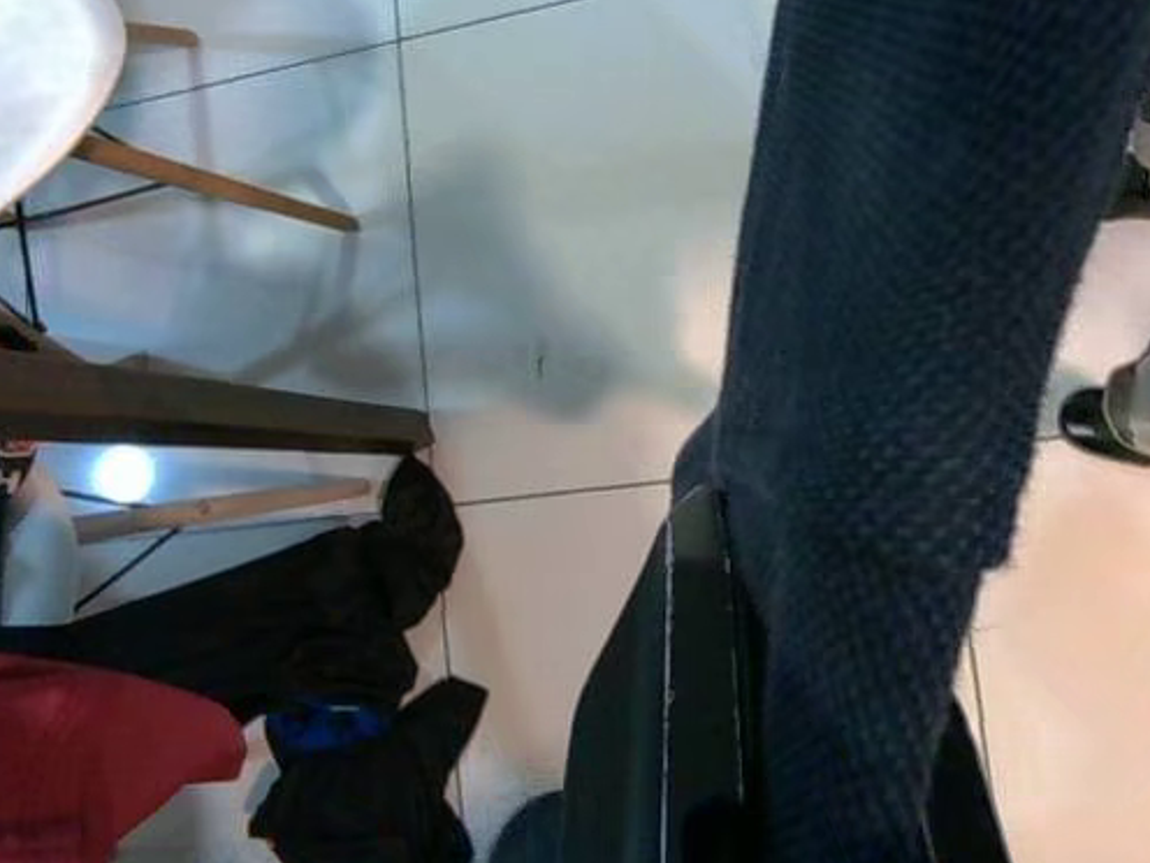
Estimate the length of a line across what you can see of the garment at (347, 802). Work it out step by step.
Physical span ≈ 18.8 cm
Endpoints: (264, 799), (449, 807)
Span in pixels = √((449 − 264)² + (807 − 799)²) = 185 px
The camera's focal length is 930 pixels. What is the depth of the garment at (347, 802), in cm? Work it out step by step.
Distance = focal length × physical span ÷ span in pixels = 930 × 18.8 ÷ 185 = 94.5 cm
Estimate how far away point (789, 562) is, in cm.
6.6
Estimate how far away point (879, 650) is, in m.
0.061
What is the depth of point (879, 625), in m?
0.061
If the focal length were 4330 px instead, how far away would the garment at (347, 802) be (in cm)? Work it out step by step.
Distance = focal length × physical span ÷ span in pixels = 4330 × 18.8 ÷ 185 = 440.0 cm
